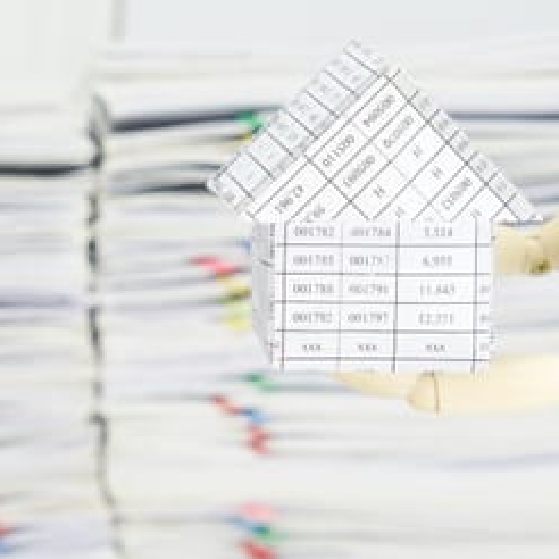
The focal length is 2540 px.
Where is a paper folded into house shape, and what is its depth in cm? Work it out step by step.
Position in the image: (369, 226)
Edges: (328, 64), (407, 371)
Size in the image = sqrt((407 - 328)^2 + (371 - 64)^2) = 317 px
Physical size: about 7.8 cm
Distance from the camera = focal length * physical size / size in the image = 2540 * 7.8 / 317 = 62.5 cm
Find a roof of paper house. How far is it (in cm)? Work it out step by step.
Position in the image: (364, 155)
Edges: (239, 151), (532, 205)
Size in the image = sqrt((532 - 239)^2 + (205 - 151)^2) = 298 px
Physical size: about 7.3 cm
Distance from the camera = focal length * physical size / size in the image = 2540 * 7.3 / 298 = 62.2 cm
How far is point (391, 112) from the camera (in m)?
0.621
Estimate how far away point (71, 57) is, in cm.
84.3
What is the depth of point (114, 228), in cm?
83.9
